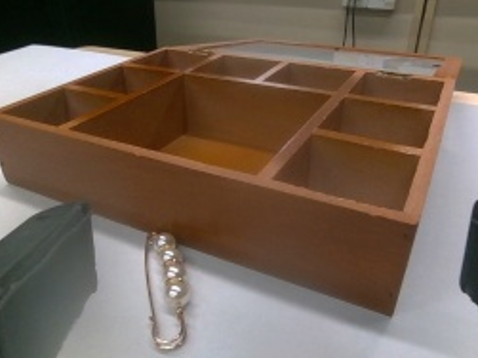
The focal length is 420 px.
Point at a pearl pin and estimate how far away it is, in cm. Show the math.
Position in the image: (168, 288)
Edge pixels: (149, 292), (187, 288)
Size in pixels = sqrt((187 - 149)^2 + (292 - 288)^2) = 38 px
Actual size ≈ 1.8 cm
Depth = focal length * actual size / size in pixels = 420 * 1.8 / 38 = 19.9 cm
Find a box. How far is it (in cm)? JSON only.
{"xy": [219, 219], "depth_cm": 20.2}
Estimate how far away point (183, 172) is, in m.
0.197
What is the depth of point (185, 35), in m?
1.747
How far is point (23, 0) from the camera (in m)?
1.066
